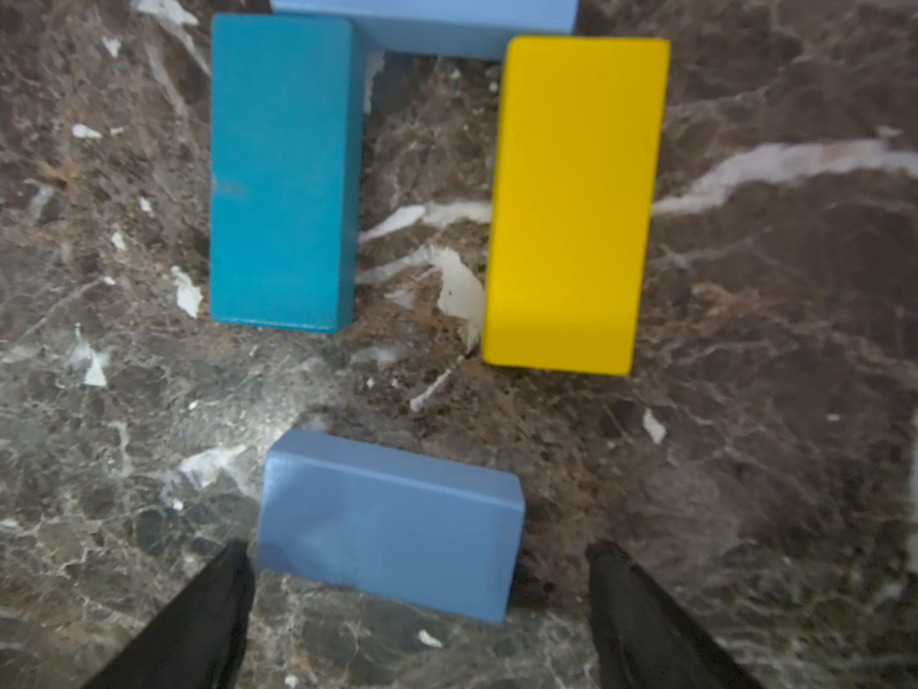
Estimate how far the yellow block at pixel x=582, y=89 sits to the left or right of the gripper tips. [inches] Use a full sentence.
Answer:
The side offset from the fingertips to the yellow block at pixel x=582, y=89 works out to 1.2 inches right.
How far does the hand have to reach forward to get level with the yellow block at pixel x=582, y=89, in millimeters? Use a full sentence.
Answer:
Measured along the approach axis, the fingertips are short of the yellow block at pixel x=582, y=89 by 30 millimeters.
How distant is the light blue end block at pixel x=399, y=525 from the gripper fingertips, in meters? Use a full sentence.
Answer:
The straight-line distance between the gripper tips and the light blue end block at pixel x=399, y=525 is 0.010 meters.
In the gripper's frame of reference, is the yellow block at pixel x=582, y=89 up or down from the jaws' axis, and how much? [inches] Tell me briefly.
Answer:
Go 3.5 inches up.
